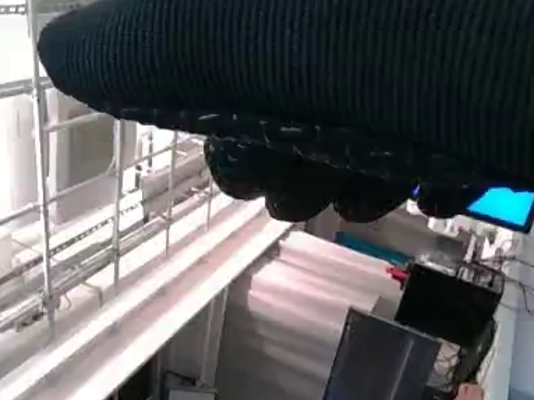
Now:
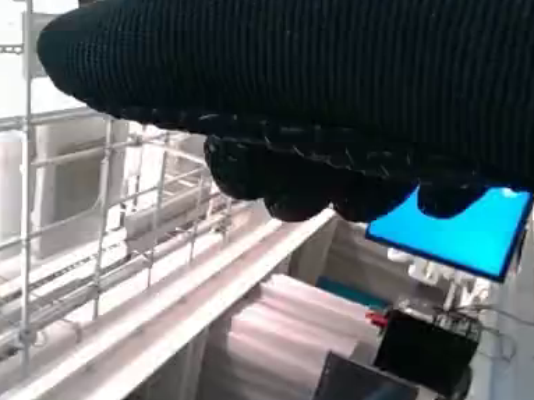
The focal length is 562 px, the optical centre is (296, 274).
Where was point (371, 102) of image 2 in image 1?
on the gripper
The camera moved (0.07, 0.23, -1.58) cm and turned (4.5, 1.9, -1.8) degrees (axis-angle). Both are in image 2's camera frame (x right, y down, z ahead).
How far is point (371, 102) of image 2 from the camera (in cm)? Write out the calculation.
Same point in image 1: it moves with the camera, so can't triangulate
Depth ≈ 6.3 cm
